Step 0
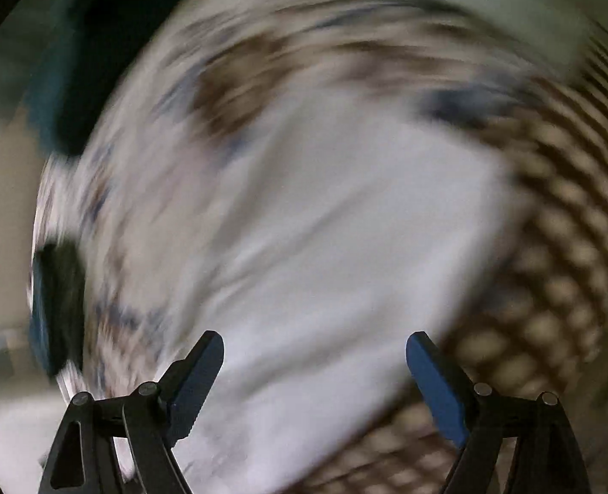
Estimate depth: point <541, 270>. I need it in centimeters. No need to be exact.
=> It's roughly 11 centimetres from the lens.
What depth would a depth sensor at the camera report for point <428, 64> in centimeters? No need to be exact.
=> I'd say 15 centimetres.
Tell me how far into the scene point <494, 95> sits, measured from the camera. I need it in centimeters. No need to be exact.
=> 13 centimetres or so.
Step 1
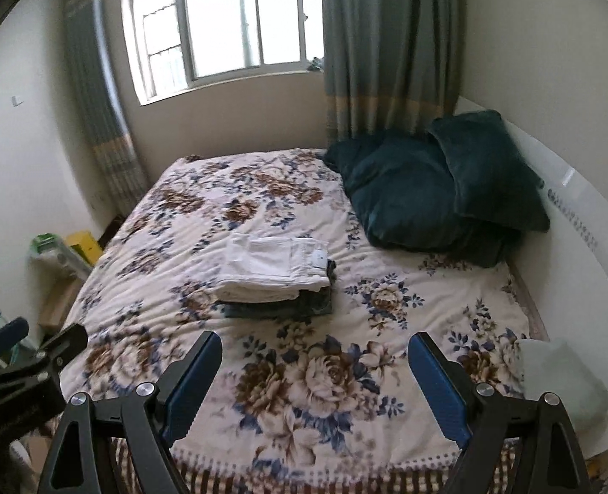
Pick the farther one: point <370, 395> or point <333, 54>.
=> point <333, 54>
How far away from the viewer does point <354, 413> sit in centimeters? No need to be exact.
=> About 54 centimetres.
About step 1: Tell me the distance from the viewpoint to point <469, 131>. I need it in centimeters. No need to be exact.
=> Approximately 92 centimetres.
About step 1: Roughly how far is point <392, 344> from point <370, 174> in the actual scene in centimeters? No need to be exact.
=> The distance is about 71 centimetres.
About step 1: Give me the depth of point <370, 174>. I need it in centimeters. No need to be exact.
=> It's 107 centimetres away.
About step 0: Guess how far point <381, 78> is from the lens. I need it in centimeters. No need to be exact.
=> About 17 centimetres.
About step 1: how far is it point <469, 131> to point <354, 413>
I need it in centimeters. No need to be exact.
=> I'd say 117 centimetres.
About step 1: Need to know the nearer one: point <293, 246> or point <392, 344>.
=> Point <392, 344> is nearer the lens.
